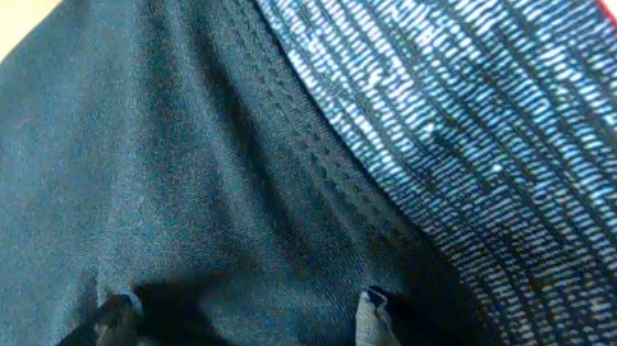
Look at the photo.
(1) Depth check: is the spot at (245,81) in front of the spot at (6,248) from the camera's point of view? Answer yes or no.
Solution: yes
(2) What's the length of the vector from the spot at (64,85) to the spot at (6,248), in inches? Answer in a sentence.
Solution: They're about 2.2 inches apart.
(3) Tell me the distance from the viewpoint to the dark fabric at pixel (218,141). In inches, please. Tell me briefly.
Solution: Depth: 4.1 inches.
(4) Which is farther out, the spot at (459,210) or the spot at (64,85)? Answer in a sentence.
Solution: The spot at (64,85), it's more distant.
